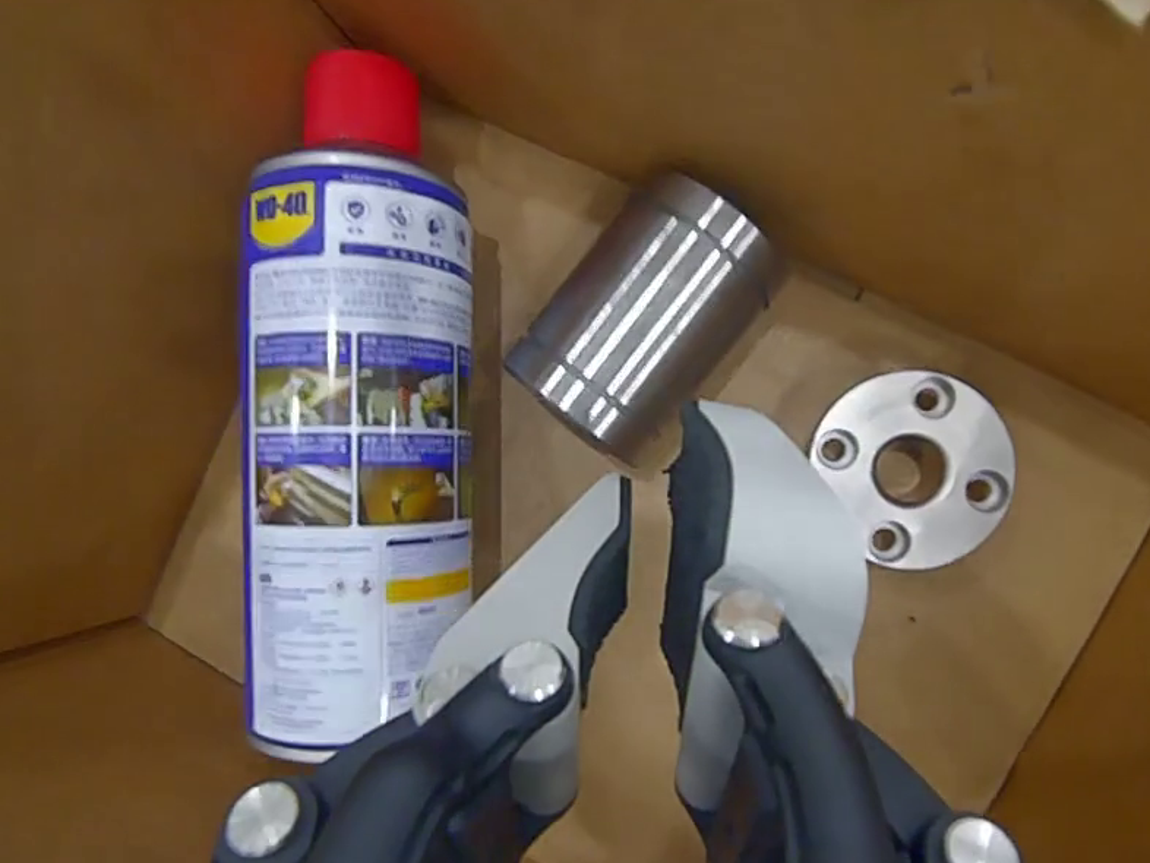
> Panning which way, right or left, would be sensible if you want the red cap at pixel (363, 103) centred in the shot?
left
> Starting from the middle of the photo, should the arm slide left or right to touch the red cap at pixel (363, 103)?
left
